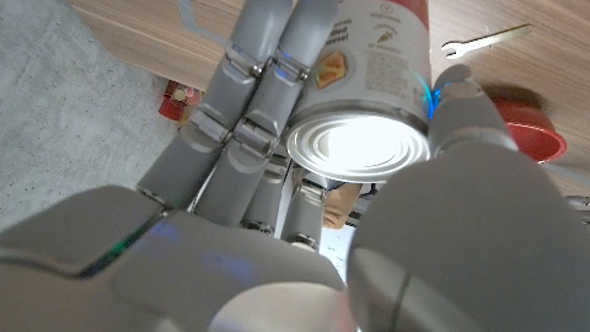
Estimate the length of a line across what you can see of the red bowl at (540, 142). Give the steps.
Actual span: about 11.1 cm
Edges: (506, 98), (553, 159)
Span in pixels = sqrt((553 - 506)^2 + (159 - 98)^2) = 77 px
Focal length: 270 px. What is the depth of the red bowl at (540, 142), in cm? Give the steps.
Depth = focal length * actual span / span in pixels = 270 * 11.1 / 77 = 38.9 cm
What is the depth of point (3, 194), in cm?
47.1
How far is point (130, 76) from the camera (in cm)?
75.9
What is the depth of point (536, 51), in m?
0.305
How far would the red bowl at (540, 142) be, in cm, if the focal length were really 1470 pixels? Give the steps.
Depth = focal length * actual span / span in pixels = 1470 * 11.1 / 77 = 211.9 cm
